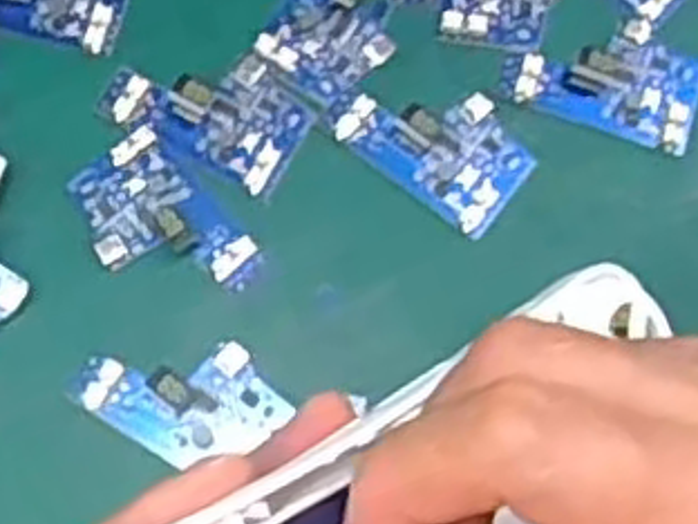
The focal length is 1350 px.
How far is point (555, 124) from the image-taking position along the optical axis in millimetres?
412

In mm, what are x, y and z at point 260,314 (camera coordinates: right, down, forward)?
(-26, 15, 390)

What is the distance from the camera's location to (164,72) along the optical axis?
1.331 feet

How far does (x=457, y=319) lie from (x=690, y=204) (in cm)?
8.0

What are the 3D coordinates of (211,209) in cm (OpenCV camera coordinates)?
(-4.1, -1.6, 39.7)

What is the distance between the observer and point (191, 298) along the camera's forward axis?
39.0 cm

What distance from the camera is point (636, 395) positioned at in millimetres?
232

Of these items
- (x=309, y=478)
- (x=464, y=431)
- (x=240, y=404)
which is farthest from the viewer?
(x=240, y=404)

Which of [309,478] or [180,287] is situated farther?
[180,287]

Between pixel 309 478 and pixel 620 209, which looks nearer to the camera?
pixel 309 478

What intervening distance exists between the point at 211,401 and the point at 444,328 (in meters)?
0.071

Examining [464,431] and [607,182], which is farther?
[607,182]

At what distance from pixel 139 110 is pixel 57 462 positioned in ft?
0.350

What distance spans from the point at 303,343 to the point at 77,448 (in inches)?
2.78

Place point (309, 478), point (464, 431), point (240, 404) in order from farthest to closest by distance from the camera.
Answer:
point (240, 404) → point (309, 478) → point (464, 431)

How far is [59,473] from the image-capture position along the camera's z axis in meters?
0.375

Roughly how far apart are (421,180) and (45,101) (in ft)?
0.379

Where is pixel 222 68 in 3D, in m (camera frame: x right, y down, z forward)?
(-0.038, -0.059, 0.407)

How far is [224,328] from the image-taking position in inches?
15.30

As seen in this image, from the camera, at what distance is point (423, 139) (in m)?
0.401

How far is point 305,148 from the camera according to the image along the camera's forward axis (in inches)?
15.90

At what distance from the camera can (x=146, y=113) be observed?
15.85 inches
